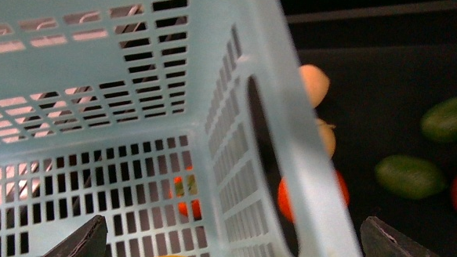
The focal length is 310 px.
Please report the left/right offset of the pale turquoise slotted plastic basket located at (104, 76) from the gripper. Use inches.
3.7 in left
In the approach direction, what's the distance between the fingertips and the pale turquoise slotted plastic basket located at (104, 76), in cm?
18.7 cm
